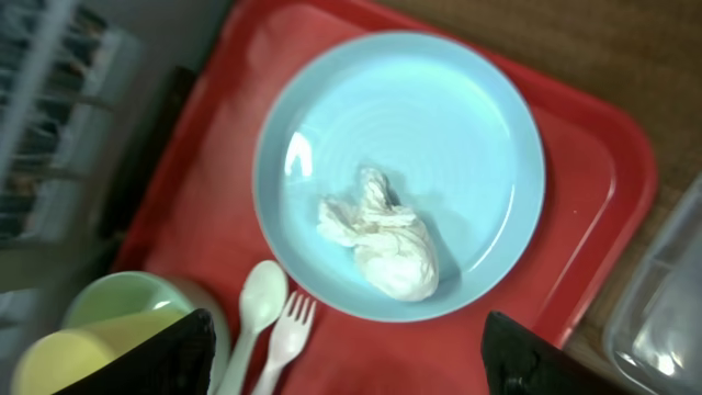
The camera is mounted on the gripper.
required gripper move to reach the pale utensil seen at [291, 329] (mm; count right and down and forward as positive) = -41, 122, 120
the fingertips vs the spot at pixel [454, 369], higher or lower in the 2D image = higher
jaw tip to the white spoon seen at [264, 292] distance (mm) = 176
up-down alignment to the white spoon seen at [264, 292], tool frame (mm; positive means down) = 98
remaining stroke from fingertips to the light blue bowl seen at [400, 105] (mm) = 176
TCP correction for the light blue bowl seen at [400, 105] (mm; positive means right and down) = 35, -27
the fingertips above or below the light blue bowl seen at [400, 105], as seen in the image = below
